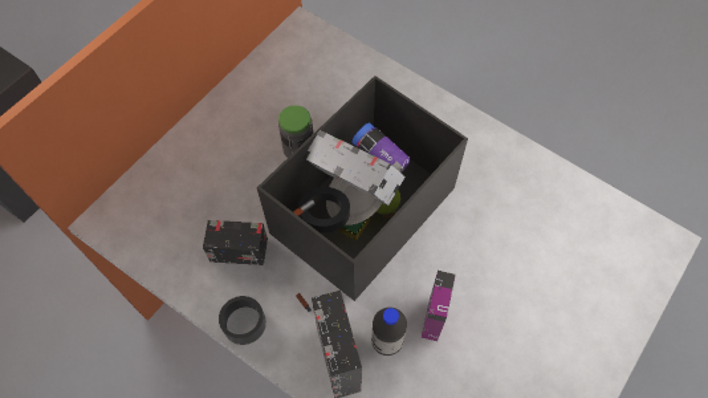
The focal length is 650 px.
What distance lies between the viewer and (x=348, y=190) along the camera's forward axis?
4.945 ft

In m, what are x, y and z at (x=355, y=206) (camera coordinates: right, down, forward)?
(0.005, 0.017, 1.474)

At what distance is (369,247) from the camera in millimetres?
1271

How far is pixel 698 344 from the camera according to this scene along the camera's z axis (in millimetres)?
2069

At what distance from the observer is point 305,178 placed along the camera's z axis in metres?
1.49

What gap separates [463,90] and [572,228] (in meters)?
1.15

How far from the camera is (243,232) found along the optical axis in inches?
56.62

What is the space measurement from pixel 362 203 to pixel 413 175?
193 millimetres

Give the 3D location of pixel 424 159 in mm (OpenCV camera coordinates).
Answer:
(173, -95, 1571)

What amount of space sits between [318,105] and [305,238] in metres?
0.48

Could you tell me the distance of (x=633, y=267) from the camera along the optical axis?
1.48 metres

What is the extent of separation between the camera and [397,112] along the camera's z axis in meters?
1.50

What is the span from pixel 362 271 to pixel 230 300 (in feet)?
0.97

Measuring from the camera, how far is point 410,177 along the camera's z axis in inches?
62.78

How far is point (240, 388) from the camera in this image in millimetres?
2017

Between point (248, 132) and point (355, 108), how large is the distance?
32.9cm

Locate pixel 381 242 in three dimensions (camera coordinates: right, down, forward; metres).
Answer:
(0.056, 0.088, 1.321)
